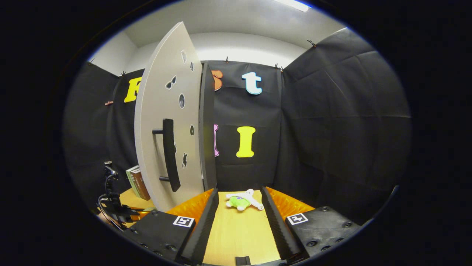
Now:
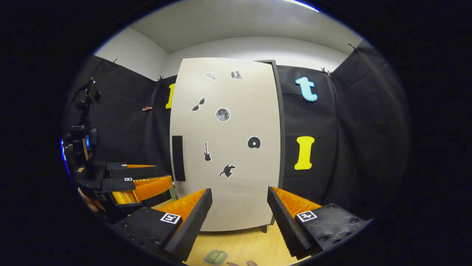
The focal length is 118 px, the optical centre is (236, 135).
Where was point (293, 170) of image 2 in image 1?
[235, 158]
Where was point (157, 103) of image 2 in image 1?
[117, 97]
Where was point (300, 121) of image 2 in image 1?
[242, 112]
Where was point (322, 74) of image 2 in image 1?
[274, 69]
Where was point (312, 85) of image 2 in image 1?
[258, 79]
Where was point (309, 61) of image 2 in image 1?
[266, 57]
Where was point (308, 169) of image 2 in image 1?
[250, 157]
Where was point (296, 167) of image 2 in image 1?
[238, 154]
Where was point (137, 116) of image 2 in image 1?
[100, 111]
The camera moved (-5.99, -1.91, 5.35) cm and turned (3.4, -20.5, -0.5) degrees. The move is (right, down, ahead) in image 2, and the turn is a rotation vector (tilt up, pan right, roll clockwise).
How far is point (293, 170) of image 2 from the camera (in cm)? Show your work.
In image 1: (235, 158)
Lens distortion: too large to triangulate
Depth by eye ~ 47.4 cm
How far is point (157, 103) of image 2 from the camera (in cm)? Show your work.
In image 1: (117, 97)
Lens distortion: too large to triangulate
Depth by eye ~ 83.8 cm
